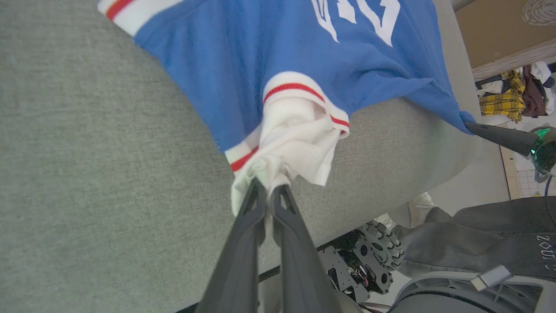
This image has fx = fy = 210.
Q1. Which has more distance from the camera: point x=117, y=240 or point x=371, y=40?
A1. point x=371, y=40

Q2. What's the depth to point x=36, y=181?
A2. 3.7 inches

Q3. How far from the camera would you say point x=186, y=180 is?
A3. 4.9 inches

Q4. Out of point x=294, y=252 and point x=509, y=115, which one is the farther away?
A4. point x=509, y=115

